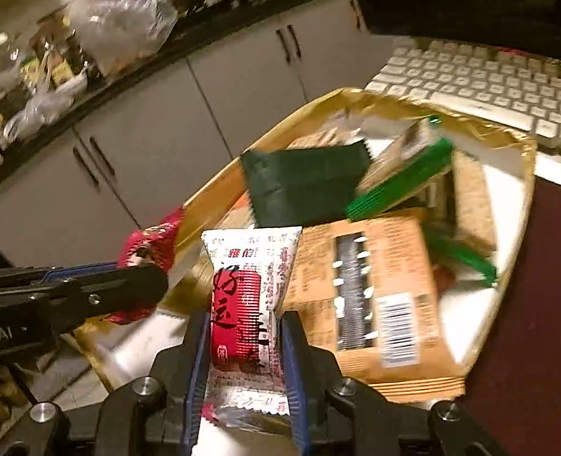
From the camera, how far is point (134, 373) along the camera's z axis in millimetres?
183

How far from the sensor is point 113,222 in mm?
913

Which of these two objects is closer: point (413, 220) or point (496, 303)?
point (496, 303)

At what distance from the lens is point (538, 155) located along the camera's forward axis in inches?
8.80

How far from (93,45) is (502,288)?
985 millimetres

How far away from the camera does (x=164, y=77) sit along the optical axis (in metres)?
0.86

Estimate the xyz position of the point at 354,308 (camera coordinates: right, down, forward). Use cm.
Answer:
(3.0, 3.2, 13.6)

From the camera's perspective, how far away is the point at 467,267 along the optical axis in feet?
0.56

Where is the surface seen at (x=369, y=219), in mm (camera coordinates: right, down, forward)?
(43, -4, 164)

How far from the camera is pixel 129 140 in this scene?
85.9 cm

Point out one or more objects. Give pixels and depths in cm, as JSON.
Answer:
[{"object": "dark green packet", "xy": [303, 182], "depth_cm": 19.2}, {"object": "tan packet", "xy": [367, 300], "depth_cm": 13.6}, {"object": "gold tray", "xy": [525, 210], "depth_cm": 15.5}]

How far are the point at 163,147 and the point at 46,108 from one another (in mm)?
356

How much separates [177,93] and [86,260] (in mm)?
553

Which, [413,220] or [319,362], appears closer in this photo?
[319,362]

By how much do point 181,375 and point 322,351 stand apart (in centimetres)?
4.1

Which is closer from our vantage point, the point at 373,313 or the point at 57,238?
the point at 373,313

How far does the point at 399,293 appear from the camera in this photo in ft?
0.44

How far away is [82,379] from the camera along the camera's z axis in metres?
0.95
